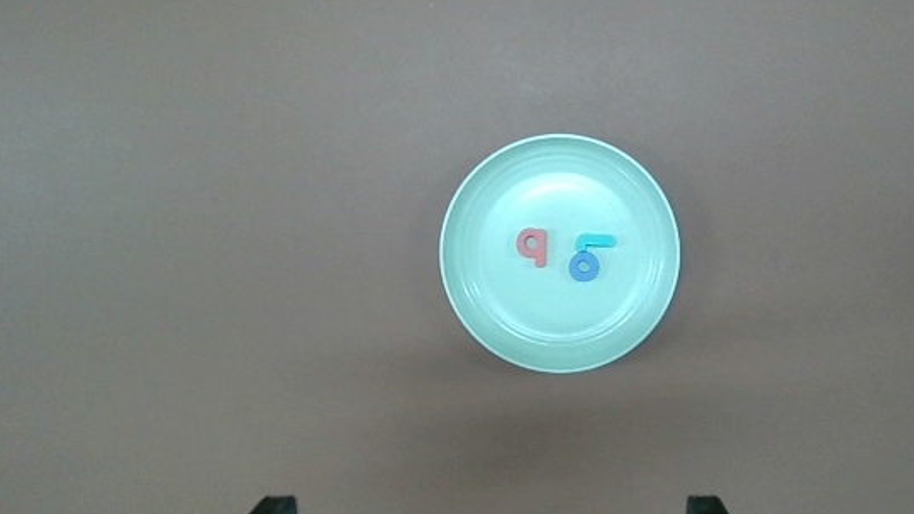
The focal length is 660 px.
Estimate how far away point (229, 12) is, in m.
0.551
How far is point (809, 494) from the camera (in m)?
0.581
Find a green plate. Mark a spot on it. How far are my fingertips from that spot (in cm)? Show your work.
Where the fingertips would meet: pixel (494, 510), depth ≈ 16.4 cm
Green plate: pixel (560, 178), depth ≈ 55.2 cm
Forward = object depth - fingertip depth = 55.2 - 16.4 = 38.8 cm
Right of the fingertips ≈ 3.1 cm
Down from the fingertips ≈ -13.2 cm
Distance = sqrt(forward^2 + right^2 + down^2) = sqrt(38.8^2 + 3.1^2 + (-13.2)^2) = 41.1 cm
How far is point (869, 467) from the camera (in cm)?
57.7
